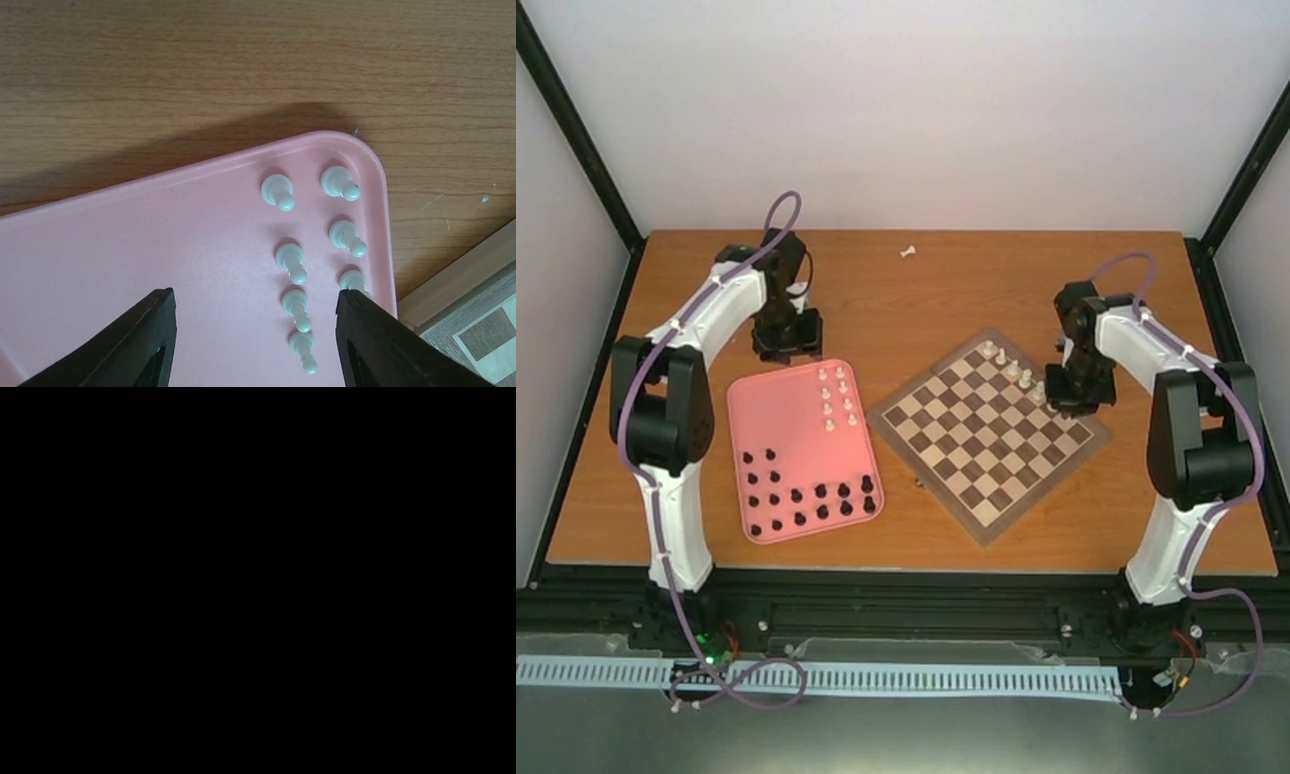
What depth would a depth sensor at the camera report for the pink tray at <146, 242> (centimeters)? Format: JSON
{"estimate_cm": 15.9}

What's the horizontal offset of the pink tray at <146, 242> from the tool tip in this view (centimeters)? Format: JSON Use signs: + is right.
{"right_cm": -5.6}

